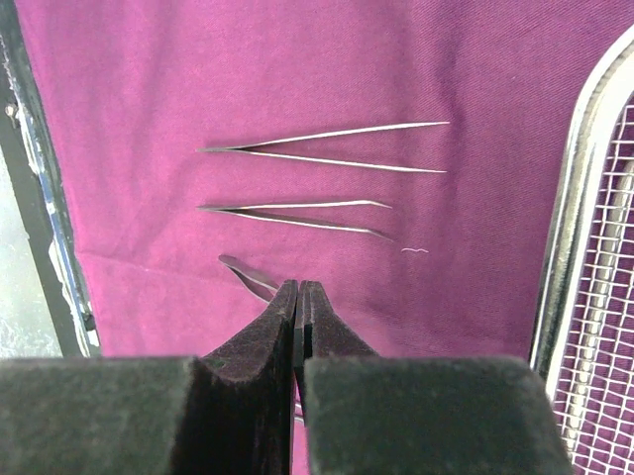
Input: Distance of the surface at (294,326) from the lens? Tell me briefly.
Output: Along the camera's viewing axis, the surface at (294,326) is 0.110 m out.
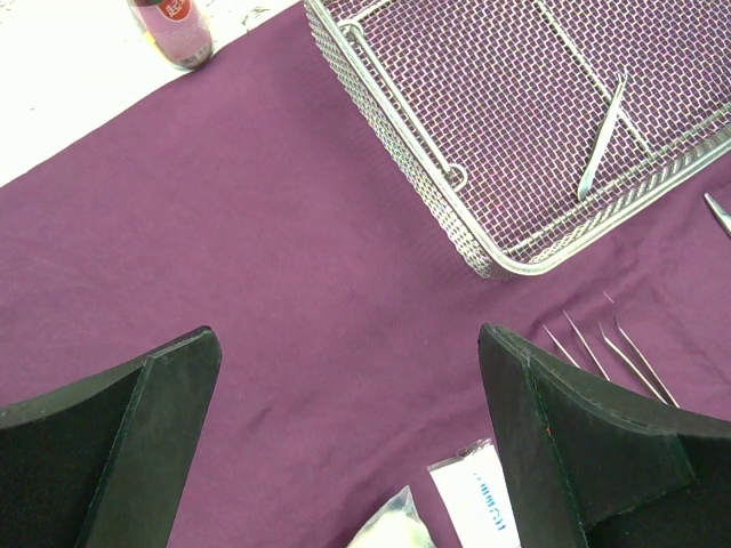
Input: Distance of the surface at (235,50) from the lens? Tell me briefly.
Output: Along the camera's viewing axis, the surface at (235,50) is 0.330 m out.
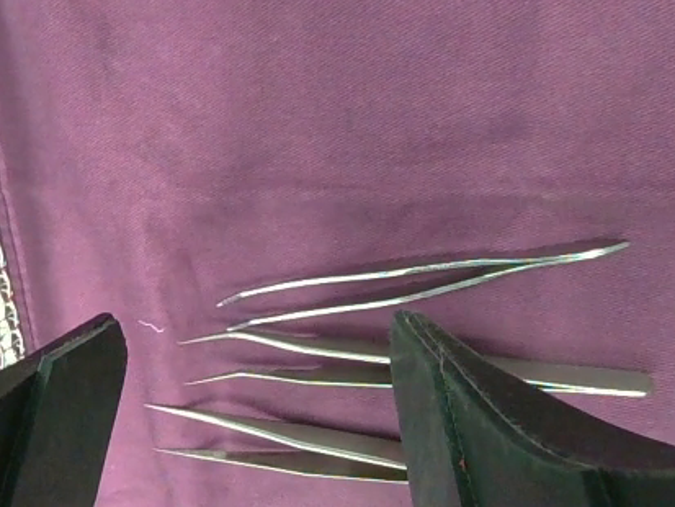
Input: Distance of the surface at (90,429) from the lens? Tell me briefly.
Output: Along the camera's viewing axis, the surface at (90,429) is 0.118 m out.
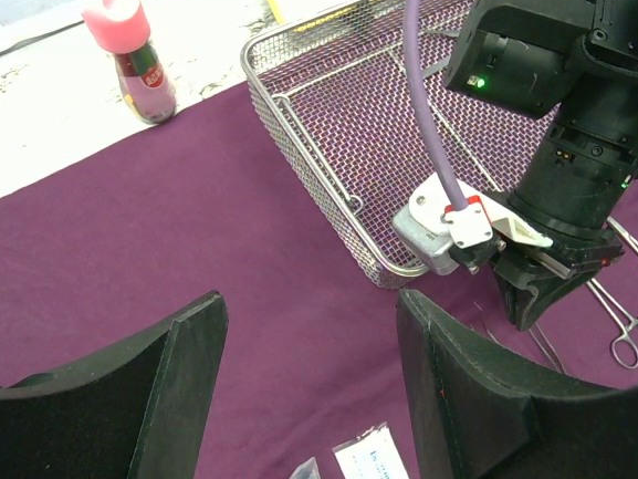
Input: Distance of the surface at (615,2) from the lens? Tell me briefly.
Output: Along the camera's viewing axis, the surface at (615,2) is 0.211 m out.
